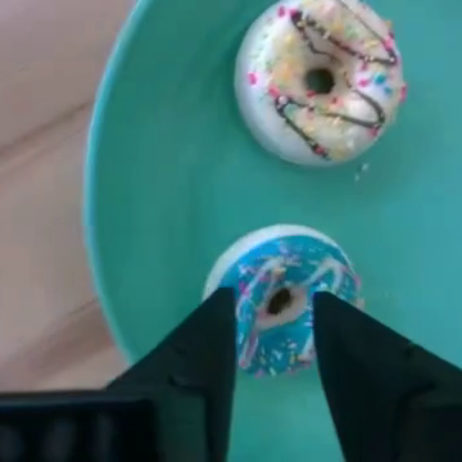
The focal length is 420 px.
Q: To aim at the cream donut @ (322,80), must I shift up or down in what my camera sees? Reply in plain English.
A: Up, in the camera frame.
Q: left or right to line up w/ the cream donut @ (322,80)? Reply in plain English.
A: Right.
Q: How far away from the fingertips is the blue-iced donut @ (280,285)? Roughly is fine. Reply in plain English.
A: I'd put it at 1 centimetre.
Q: 1.2 centimetres forward along the gripper axis — would that still leave it short of the cream donut @ (322,80)? True or false?
A: True.
